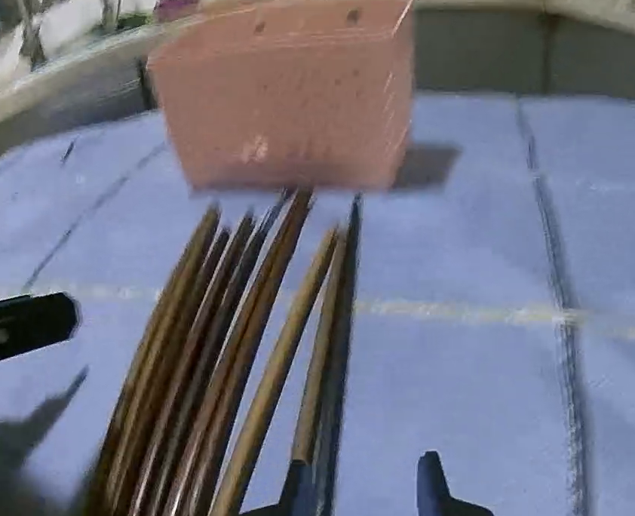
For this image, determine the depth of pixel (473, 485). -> About 133 millimeters.
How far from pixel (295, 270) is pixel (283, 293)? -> About 17 millimeters.
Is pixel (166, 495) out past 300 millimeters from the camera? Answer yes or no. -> No.
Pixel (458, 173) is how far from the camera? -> About 298 millimeters.
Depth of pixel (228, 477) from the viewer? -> About 149 millimeters.
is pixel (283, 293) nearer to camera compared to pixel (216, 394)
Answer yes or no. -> No.
